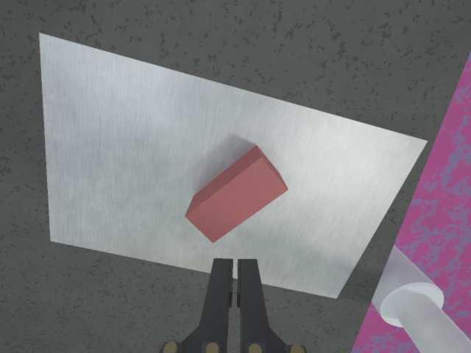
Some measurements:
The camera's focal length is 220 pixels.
Need to know: does aligning with the spot at (x=132, y=98) require a leftward move of the jaws? True or false? Answer: true
Lateral shift needed to align the end effector with the spot at (x=176, y=199)? [centimeters] No need to be exact. Answer: left 8 centimetres
To center the gripper on the spot at (x=129, y=141), go left or right? Answer: left
